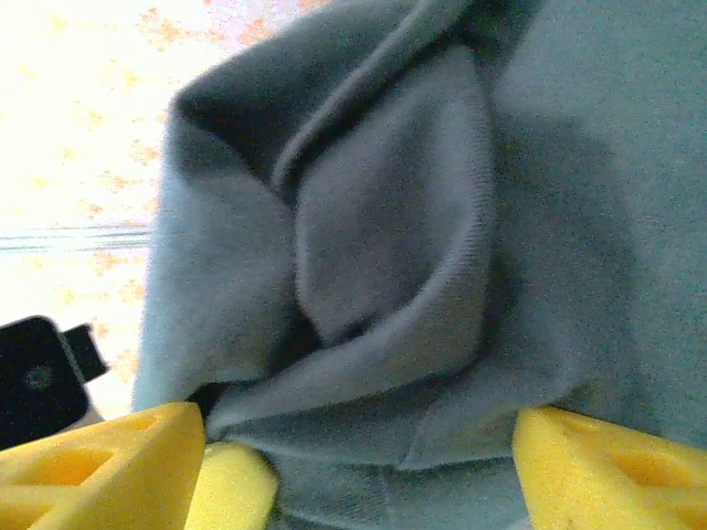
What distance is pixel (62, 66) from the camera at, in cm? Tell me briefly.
The estimated depth of pixel (62, 66) from the camera is 55.1 cm.
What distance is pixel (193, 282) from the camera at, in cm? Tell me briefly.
The camera is separated from pixel (193, 282) by 8.8 cm.
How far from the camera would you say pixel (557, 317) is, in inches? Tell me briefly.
The range from the camera to pixel (557, 317) is 3.4 in.
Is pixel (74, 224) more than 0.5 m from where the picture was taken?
yes
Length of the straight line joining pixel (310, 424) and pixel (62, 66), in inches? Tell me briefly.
The distance from pixel (310, 424) to pixel (62, 66) is 25.8 in.
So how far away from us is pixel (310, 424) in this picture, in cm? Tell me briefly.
Relative to the camera, pixel (310, 424) sits at a depth of 9.3 cm.
